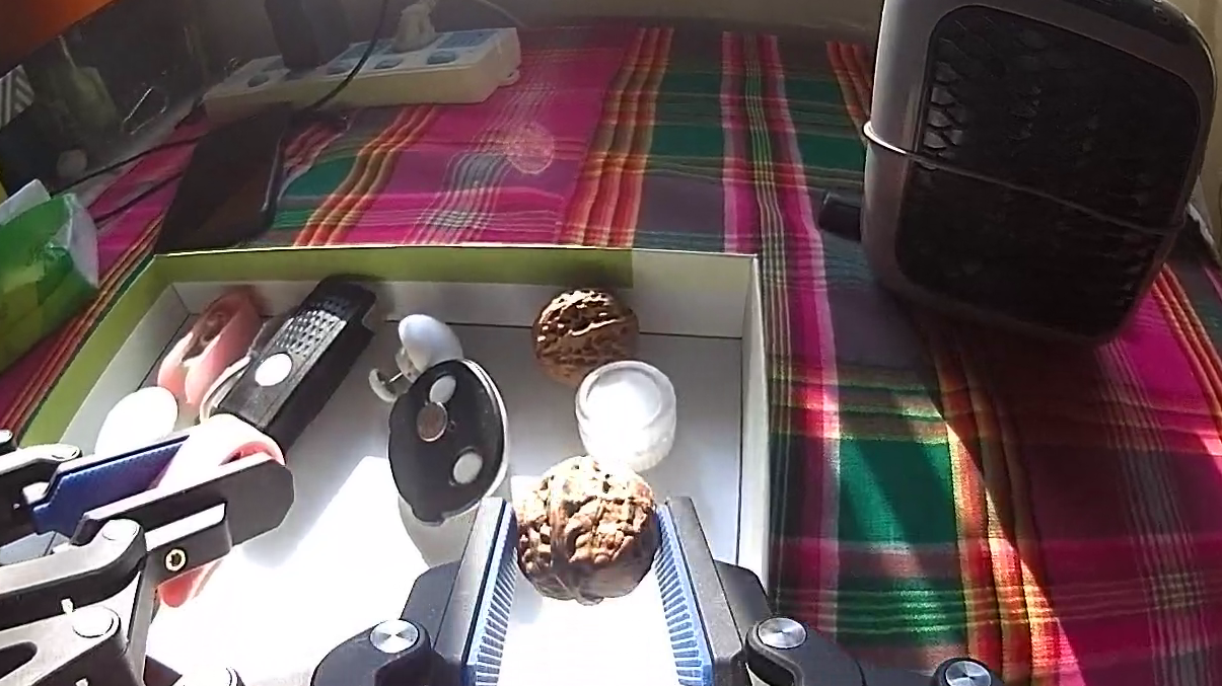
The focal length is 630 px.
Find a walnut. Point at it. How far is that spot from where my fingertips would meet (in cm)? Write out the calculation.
Where the fingertips would meet: at (584, 530), depth: about 12.9 cm
Walnut: at (585, 528), depth: about 10.8 cm
Forward = object depth - fingertip depth = 10.8 - 12.9 = -2.1 cm
Right of the fingertips: about 0.0 cm
Down from the fingertips: about -0.7 cm
Total distance = sqrt(forward^2 + right^2 + down^2) = sqrt((-2.1)^2 + 0.0^2 + (-0.7)^2) = 2.2 cm
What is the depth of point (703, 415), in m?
0.182
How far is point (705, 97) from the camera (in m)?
0.336
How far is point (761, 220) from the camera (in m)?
0.245
